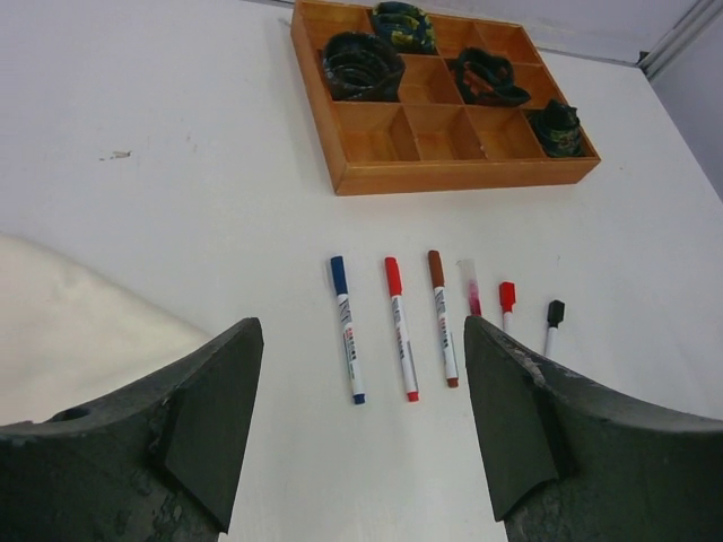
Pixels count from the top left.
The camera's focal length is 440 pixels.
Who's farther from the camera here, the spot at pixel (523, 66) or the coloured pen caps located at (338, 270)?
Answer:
It would be the spot at pixel (523, 66).
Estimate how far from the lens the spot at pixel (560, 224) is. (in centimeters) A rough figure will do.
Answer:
Around 55 centimeters.
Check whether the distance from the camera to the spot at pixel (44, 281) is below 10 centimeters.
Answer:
no
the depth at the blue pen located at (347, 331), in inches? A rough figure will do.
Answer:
15 inches or so.
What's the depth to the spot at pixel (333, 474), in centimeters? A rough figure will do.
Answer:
Around 34 centimeters.
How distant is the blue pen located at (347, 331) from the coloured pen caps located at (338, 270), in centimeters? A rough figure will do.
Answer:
Around 6 centimeters.
